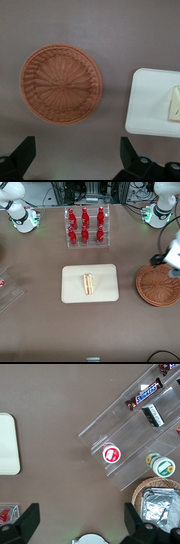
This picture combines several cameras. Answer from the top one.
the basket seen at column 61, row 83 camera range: 55.1cm
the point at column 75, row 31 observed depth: 52.3cm
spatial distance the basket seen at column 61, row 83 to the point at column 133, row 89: 27.5cm
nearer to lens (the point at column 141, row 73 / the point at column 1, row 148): the point at column 141, row 73
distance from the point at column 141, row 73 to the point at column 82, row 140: 36.2cm
